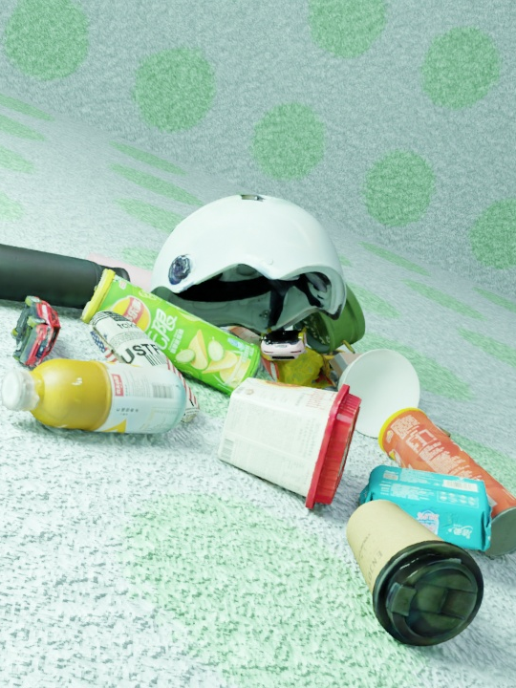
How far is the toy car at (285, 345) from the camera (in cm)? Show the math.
Endpoints: (259, 344), (305, 344)
Real size ≈ 5.8 cm
Apparent size = 305 - 259 = 46 px
Focal length ≈ 880 px
Depth = focal length * real size / apparent size = 880 * 5.8 / 46 = 111.0 cm
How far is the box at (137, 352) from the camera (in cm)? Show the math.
Endpoints: (94, 315), (196, 413)
Real size ≈ 15.7 cm
Apparent size = sqrt((196 - 94)^2 + (413 - 315)^2) = 141 px
Depth = focal length * real size / apparent size = 880 * 15.7 / 141 = 98.0 cm
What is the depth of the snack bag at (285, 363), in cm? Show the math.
Endpoints: (226, 329), (333, 385)
Real size ≈ 17.3 cm
Apparent size = sqrt((333 - 226)^2 + (385 - 329)^2) = 121 px
Depth = focal length * real size / apparent size = 880 * 17.3 / 121 = 125.8 cm
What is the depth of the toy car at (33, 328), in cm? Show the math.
Endpoints: (47, 302), (22, 365)
Real size ≈ 7.3 cm
Apparent size = sqrt((47 - 22)^2 + (365 - 302)^2) = 68 px
Depth = focal length * real size / apparent size = 880 * 7.3 / 68 = 94.5 cm
